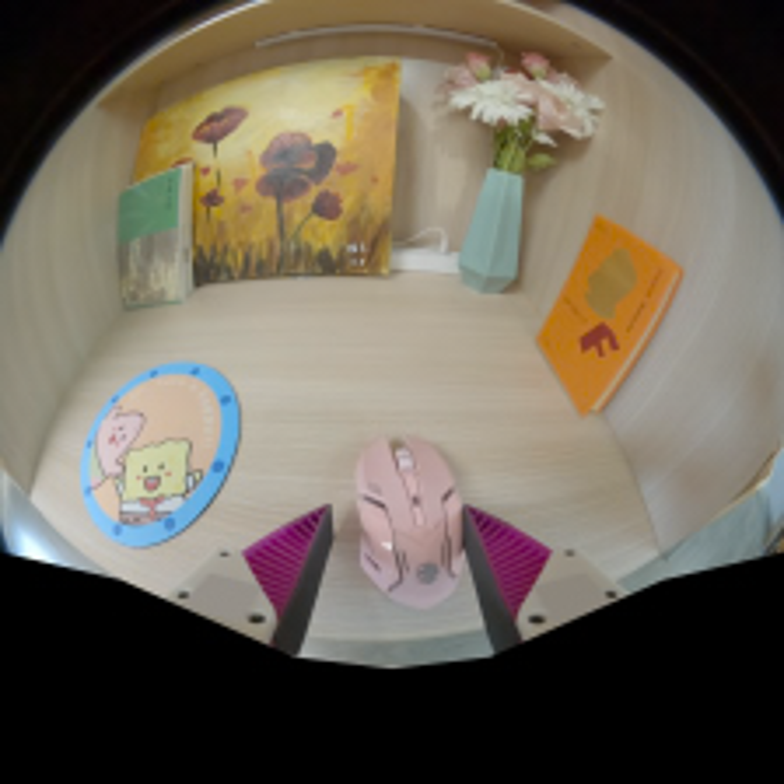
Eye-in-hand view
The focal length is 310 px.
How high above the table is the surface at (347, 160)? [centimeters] Roughly 18.7 centimeters
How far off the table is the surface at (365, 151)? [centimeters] Roughly 20.2 centimeters
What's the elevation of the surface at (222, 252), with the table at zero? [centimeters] Roughly 5.6 centimeters
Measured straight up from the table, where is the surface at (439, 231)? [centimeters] Roughly 6.3 centimeters
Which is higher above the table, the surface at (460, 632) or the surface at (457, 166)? The surface at (457, 166)
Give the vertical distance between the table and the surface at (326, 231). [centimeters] Roughly 7.7 centimeters
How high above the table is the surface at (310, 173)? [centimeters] Roughly 16.9 centimeters
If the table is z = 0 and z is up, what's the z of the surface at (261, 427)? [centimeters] Roughly 0.0 centimeters
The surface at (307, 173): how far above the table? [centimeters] Roughly 17.0 centimeters
